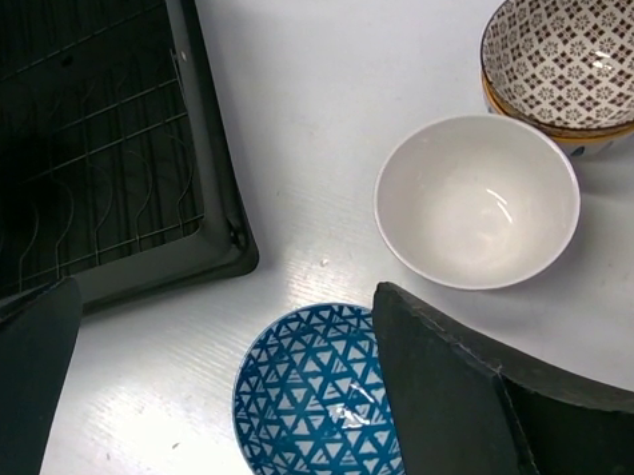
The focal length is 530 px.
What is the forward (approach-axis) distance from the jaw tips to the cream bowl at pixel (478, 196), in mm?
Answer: around 170 mm
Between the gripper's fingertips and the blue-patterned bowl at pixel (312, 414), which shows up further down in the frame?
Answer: the blue-patterned bowl at pixel (312, 414)
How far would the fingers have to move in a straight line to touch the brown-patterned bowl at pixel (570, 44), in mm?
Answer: around 353 mm
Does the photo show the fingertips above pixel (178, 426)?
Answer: yes
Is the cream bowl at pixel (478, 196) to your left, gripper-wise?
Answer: no
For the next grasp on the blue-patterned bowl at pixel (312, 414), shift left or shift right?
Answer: right
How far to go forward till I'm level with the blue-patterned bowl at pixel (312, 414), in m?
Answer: around 0.045 m
